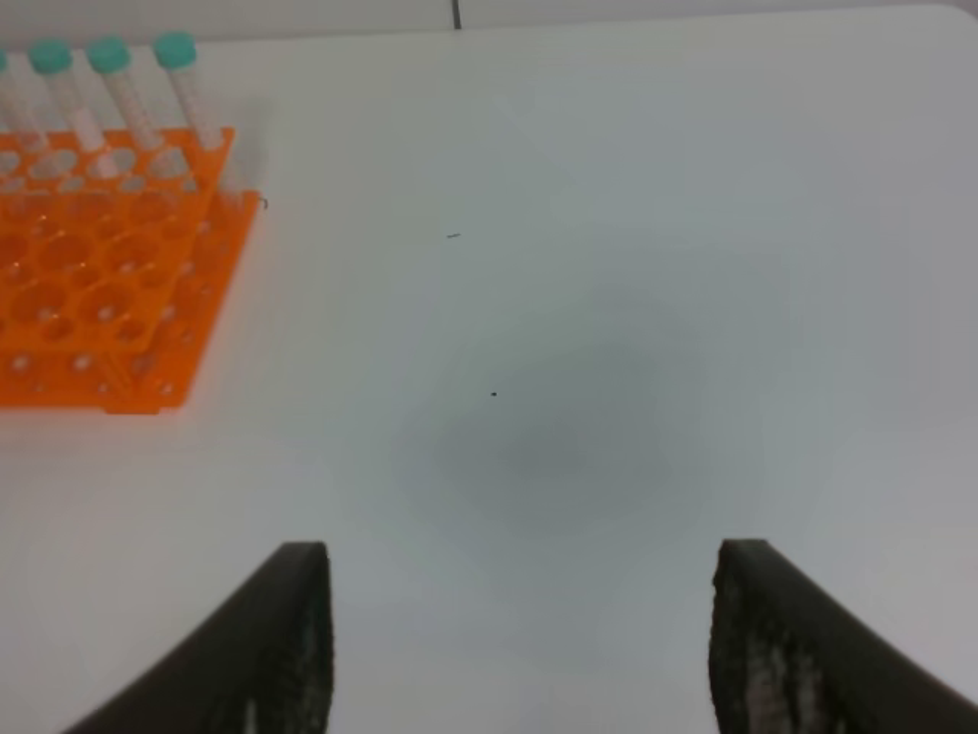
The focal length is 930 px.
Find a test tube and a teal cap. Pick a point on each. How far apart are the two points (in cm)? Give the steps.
Test tube: at (49, 57), depth: about 49.3 cm
Teal cap: at (174, 49), depth: about 49.0 cm
Offset across the image: about 6.7 cm
Depth offset = 49.3 - 49.0 = 0.3 cm
Straight-line distance = sqrt(offset across the image^2 + depth offset^2) = sqrt(6.7^2 + 0.3^2) = 6.7 cm
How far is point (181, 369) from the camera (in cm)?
48.2
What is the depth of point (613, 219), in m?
0.548
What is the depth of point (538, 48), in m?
0.669
